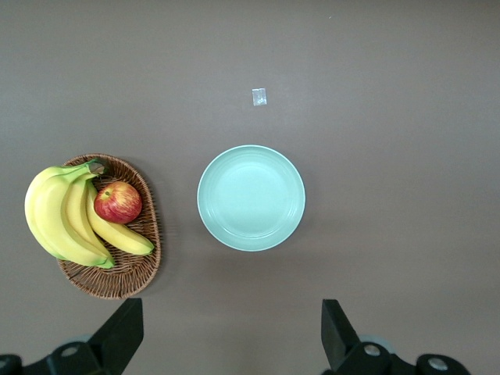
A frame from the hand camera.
Q1. If you guide a person facing the camera toward the basket at (x=117, y=283) by clock directions, with 12 straight ahead, is it closer to 9 o'clock or 3 o'clock?
A1. 3 o'clock

Q2. Is a right pan the correct fix for the basket at (x=117, y=283) being off-centre?
A2. no

